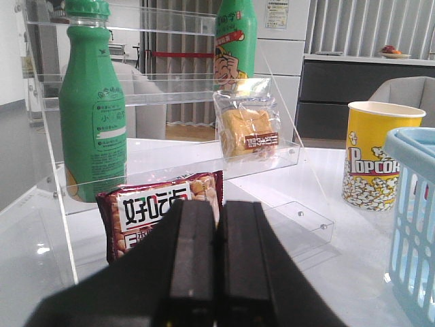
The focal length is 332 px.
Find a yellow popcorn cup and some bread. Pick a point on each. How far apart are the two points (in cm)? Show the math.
Yellow popcorn cup: pixel (374, 152), depth: about 55.4 cm
Bread: pixel (248, 130), depth: about 47.4 cm
Gap across the image: about 21.7 cm
Depth gap = 55.4 - 47.4 = 8.0 cm
Distance = sqrt(gap across the image^2 + depth gap^2) = sqrt(21.7^2 + 8.0^2) = 23.1 cm
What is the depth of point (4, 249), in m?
0.439
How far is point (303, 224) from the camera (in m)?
0.534
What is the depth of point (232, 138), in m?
0.466
